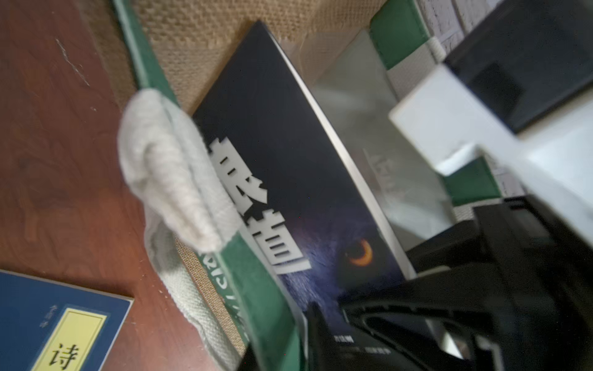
fingertips to the book seen at column 60, row 321: 23.2 cm.
